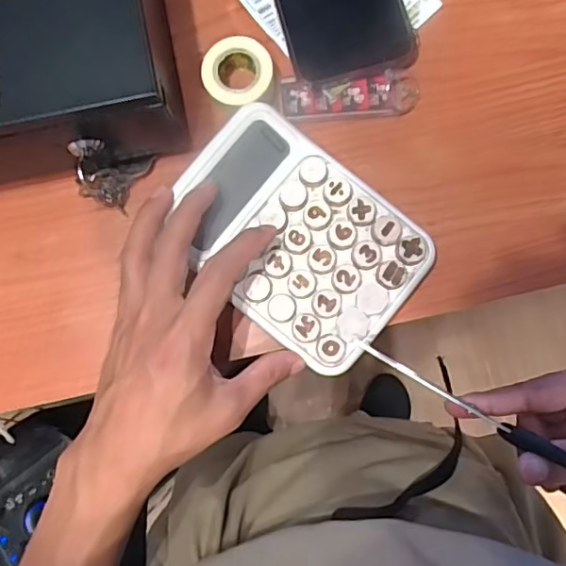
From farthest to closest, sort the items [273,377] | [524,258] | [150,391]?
1. [524,258]
2. [273,377]
3. [150,391]

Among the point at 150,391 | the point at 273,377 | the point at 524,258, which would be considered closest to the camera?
the point at 150,391

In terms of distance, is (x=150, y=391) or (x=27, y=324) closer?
(x=150, y=391)

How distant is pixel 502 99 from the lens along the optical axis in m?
0.377

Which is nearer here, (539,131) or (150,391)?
(150,391)

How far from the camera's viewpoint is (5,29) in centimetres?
28.8

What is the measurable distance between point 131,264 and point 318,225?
0.114 meters

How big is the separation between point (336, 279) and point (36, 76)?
19.8 cm

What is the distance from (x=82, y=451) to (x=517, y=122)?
1.114ft

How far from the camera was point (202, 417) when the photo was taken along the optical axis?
0.307 metres

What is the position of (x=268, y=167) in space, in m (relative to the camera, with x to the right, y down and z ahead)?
(-0.009, -0.074, 0.359)

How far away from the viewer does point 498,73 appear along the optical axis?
0.378m

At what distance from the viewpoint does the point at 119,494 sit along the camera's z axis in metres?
0.296

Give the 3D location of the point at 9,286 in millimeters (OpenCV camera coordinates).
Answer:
(-181, 2, 371)

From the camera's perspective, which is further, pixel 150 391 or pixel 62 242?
pixel 62 242

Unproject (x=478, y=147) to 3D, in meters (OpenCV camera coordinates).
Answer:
(0.131, -0.091, 0.375)

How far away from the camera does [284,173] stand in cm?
35.3

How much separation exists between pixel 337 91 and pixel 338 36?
0.036 metres

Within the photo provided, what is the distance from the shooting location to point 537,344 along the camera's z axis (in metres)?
1.218

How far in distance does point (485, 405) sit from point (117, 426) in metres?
0.206

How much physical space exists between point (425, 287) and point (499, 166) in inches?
3.79

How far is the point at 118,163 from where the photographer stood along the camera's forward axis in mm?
368

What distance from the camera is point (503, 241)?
1.197 ft
